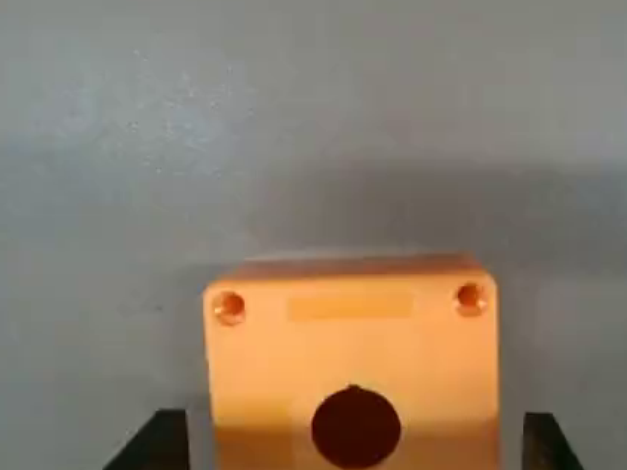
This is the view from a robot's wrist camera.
What movement along the gripper's own three axes takes its tips to the orange button box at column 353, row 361? Reply in plain English.
0.0 cm left, 2.1 cm up and 1.2 cm back, relative to the hand.
